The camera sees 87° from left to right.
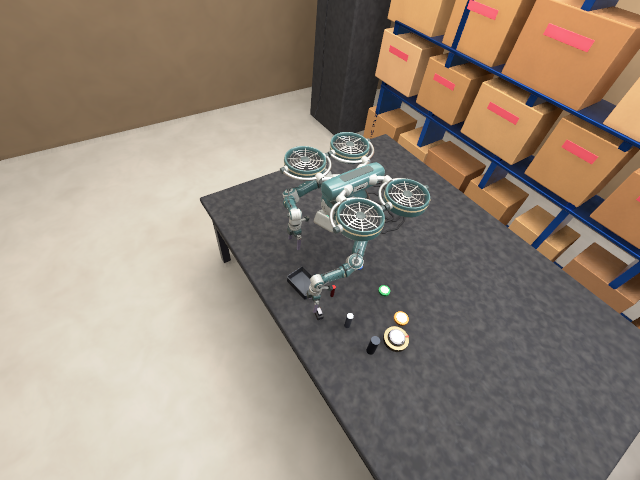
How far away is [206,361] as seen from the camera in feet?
8.177

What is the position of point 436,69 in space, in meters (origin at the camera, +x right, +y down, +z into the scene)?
(1.091, -1.597, 3.144)

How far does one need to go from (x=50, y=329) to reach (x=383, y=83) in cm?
387.1

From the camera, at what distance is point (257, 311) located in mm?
2786

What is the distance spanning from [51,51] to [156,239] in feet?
7.142

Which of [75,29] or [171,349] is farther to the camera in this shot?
[75,29]

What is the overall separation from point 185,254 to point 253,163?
1.471 meters

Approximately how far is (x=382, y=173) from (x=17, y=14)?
3684 mm

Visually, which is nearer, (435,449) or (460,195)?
(435,449)

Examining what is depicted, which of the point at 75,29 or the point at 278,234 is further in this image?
the point at 75,29

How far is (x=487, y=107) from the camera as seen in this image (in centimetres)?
287.1

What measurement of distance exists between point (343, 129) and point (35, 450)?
4.161 metres

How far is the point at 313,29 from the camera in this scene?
4.746 m

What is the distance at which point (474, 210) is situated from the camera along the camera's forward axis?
269.0cm

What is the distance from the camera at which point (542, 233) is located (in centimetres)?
291.1

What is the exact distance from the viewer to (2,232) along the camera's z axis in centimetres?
308.3

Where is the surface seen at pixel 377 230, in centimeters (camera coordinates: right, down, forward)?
(27.1, -4.5, 158.1)

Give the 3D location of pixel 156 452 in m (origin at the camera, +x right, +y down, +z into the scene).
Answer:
(-1.028, 1.336, 2.109)

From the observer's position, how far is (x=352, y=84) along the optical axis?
3.978 metres

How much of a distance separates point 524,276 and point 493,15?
1.985m

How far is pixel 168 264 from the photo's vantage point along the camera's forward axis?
3.009 metres

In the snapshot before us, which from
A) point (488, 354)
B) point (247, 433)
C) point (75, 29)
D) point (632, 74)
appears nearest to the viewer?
point (488, 354)

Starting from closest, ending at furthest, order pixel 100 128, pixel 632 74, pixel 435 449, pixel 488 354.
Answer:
pixel 435 449
pixel 488 354
pixel 632 74
pixel 100 128
